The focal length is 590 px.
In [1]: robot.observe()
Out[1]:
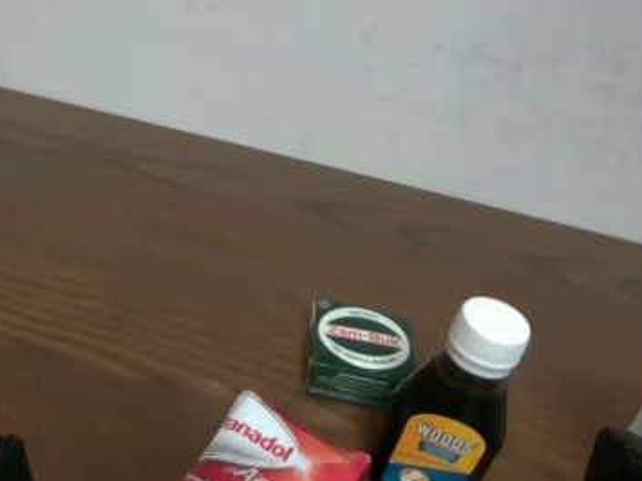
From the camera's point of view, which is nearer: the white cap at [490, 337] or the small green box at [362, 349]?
the white cap
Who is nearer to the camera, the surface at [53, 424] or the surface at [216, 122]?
the surface at [53, 424]
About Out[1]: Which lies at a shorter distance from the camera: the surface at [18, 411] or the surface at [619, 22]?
the surface at [18, 411]
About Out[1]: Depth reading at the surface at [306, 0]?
54.8 cm
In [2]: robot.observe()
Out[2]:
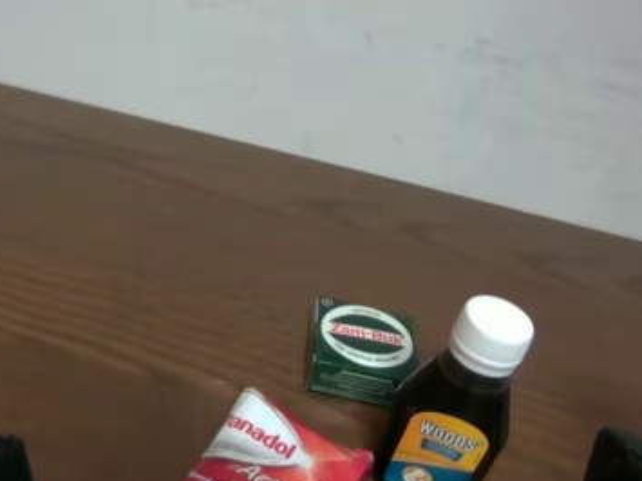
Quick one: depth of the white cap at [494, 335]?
23.3 cm
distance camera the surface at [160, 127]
61.0 cm
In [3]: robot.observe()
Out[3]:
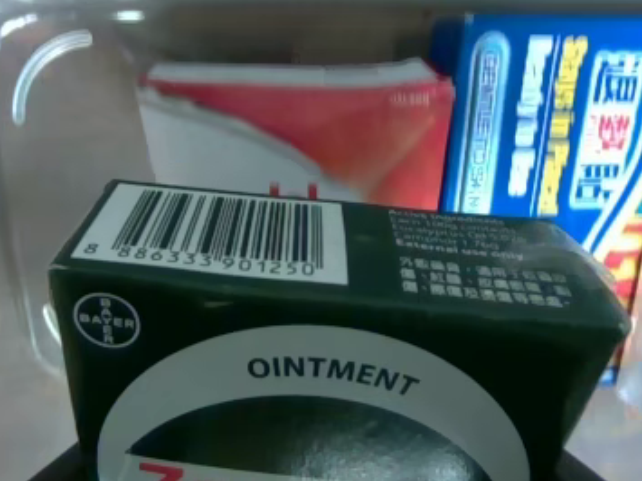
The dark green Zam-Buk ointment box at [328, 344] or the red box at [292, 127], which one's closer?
the dark green Zam-Buk ointment box
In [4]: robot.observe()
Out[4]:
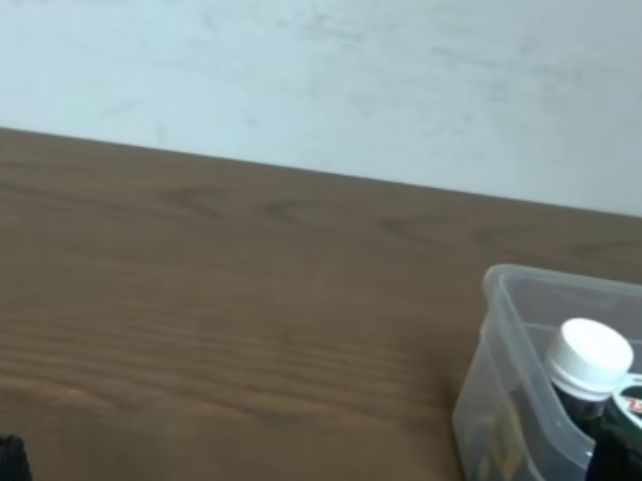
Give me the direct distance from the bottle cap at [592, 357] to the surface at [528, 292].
7.8 cm
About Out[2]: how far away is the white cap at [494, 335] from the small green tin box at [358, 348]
11.8 cm
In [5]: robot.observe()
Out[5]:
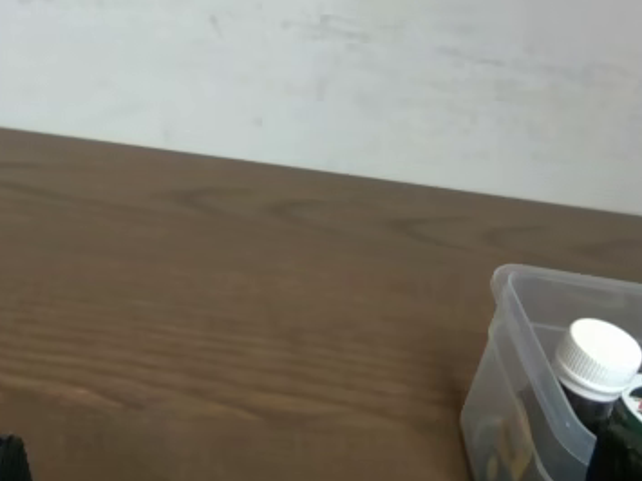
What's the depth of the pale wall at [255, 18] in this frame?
54.8 cm
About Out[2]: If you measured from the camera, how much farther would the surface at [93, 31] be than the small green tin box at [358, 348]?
24.5 cm
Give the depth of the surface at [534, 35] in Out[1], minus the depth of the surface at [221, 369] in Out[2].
20.4 cm
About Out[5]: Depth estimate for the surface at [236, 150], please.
61.1 cm
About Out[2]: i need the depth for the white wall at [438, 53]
55.8 cm
